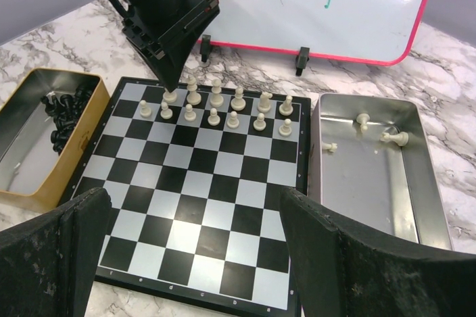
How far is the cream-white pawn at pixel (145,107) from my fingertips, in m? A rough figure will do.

0.28

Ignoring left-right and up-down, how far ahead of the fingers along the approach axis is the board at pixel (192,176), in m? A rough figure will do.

0.13

